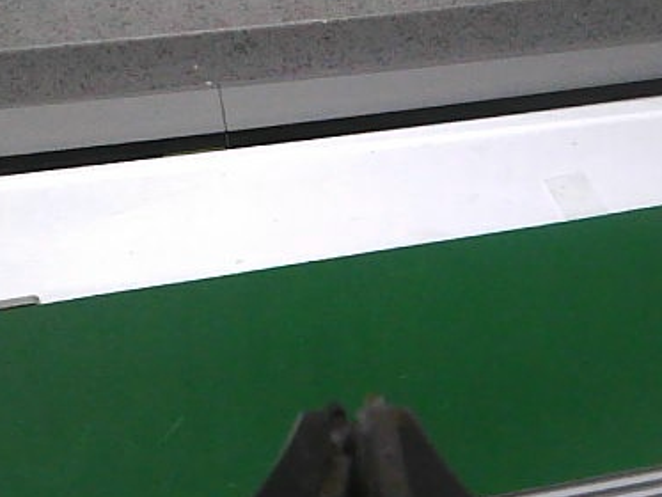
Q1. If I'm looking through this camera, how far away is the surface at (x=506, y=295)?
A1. 16.6in.

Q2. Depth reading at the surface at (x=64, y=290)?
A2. 21.0in.

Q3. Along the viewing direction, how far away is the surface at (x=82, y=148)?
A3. 24.4in.

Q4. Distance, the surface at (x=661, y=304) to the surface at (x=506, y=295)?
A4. 2.9in.

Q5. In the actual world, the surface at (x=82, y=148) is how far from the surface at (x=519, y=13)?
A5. 12.4in.

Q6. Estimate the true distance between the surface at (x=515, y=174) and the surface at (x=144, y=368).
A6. 12.0in.

